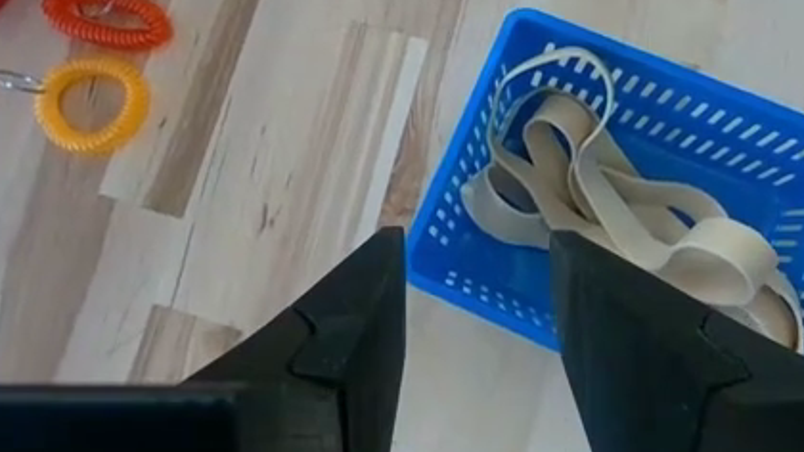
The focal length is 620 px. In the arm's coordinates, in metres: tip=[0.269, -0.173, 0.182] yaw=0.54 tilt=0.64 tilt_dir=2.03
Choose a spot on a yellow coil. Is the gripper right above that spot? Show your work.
Yellow coil: pixel (87, 142)
Where the gripper would land: (426, 300)
Gap right in the image ≈ -0.156 m
Gap up in the image ≈ 0.076 m
Image right, in the arm's axes = (cos(yaw), sin(yaw)) = (cos(0.54), sin(0.54)) = (0.858, 0.514)
Image up, in the arm's axes = (-sin(yaw), cos(yaw)) = (-0.514, 0.858)
Move = gap right * image right + gap up * image up = -0.156 * (0.858, 0.514) + 0.076 * (-0.514, 0.858) = (-0.173, -0.015) m
Goal = tip + move = (0.269, -0.173) + (-0.173, -0.015) = (0.096, -0.188) m
Length of the move = sqrt((-0.173)^2 + (-0.015)^2) = 0.174 m
Lined up (within 0.02 m)? 0.174 >= 0.02, so no
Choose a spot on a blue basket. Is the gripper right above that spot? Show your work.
Blue basket: pixel (801, 179)
Where the gripper would land: (426, 300)
Gap right in the image ≈ 0.156 m
Gap up in the image ≈ 0.049 m
Image right, in the arm's axes = (cos(yaw), sin(yaw)) = (cos(0.54), sin(0.54)) = (0.858, 0.514)
Image up, in the arm's axes = (-sin(yaw), cos(yaw)) = (-0.514, 0.858)
Move = gap right * image right + gap up * image up = 0.156 * (0.858, 0.514) + 0.049 * (-0.514, 0.858) = (0.109, 0.122) m
Goal = tip + move = (0.269, -0.173) + (0.109, 0.122) = (0.378, -0.051) m
Length of the move = sqrt(0.109^2 + 0.122^2) = 0.164 m
Lined up (within 0.02 m)? 0.164 >= 0.02, so no
